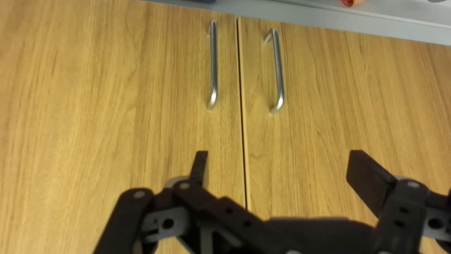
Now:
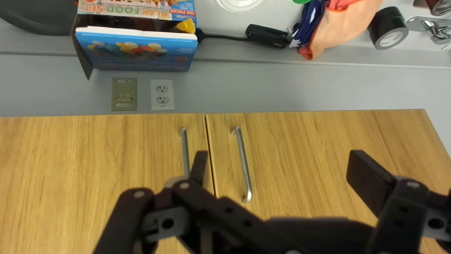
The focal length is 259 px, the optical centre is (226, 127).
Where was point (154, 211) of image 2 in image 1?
on the gripper
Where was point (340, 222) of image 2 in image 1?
on the gripper
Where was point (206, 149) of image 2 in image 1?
[235, 51]
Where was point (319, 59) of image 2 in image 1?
[359, 7]
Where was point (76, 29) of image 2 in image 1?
out of view
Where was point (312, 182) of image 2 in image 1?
[349, 105]
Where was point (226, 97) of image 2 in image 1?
hidden
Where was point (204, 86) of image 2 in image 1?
hidden
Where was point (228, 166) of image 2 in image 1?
[258, 74]
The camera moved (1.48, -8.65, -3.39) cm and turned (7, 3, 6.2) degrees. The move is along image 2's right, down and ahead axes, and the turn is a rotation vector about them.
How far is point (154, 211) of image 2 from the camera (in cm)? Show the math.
Same point in image 1: it moves with the camera, so can't triangulate
Depth ≈ 10.8 cm
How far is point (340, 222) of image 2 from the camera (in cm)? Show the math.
Same point in image 1: it moves with the camera, so can't triangulate
Depth ≈ 9.6 cm
